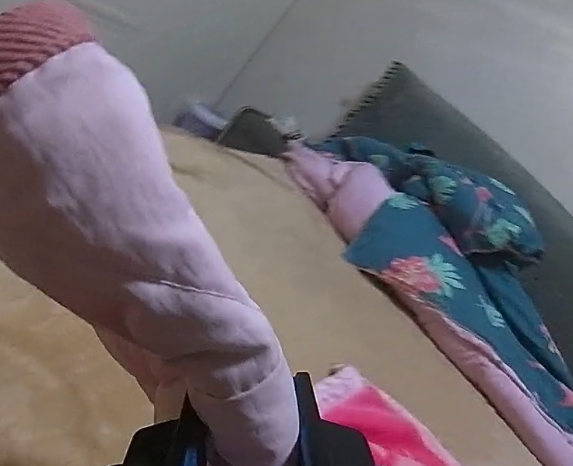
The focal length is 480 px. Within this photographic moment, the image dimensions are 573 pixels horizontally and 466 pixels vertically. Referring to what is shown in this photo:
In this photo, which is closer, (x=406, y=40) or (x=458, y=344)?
(x=458, y=344)

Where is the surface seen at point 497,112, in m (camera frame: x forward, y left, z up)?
(2.116, -1.019, 0.591)

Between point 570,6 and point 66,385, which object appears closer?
point 66,385

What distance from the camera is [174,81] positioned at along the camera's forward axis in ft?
7.78

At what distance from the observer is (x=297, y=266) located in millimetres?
995

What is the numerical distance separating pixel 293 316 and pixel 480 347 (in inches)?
25.32

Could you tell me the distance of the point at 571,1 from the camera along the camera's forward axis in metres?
1.94

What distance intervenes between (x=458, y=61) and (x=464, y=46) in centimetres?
9.5

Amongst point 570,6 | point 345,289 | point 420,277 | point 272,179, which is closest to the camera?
point 345,289

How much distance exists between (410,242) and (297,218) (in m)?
0.33

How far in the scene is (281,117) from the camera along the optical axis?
2589 mm

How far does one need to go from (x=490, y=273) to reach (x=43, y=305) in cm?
133.4

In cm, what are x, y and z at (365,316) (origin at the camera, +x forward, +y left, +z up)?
(103.5, -17.5, -18.1)

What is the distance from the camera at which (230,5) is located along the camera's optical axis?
2.25 metres

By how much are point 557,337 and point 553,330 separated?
0.03 meters

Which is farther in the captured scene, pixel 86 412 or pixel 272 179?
pixel 272 179

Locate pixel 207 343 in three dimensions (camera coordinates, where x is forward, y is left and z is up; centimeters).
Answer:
(8.7, 1.5, -2.0)

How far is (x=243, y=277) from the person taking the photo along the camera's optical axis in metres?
0.78

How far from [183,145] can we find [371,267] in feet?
1.95

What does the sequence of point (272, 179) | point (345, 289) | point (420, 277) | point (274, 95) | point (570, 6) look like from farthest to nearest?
point (274, 95) > point (570, 6) > point (272, 179) > point (420, 277) > point (345, 289)

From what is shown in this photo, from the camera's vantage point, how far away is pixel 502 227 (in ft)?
4.50

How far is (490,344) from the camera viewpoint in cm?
118.5

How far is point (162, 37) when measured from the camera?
2.10 metres
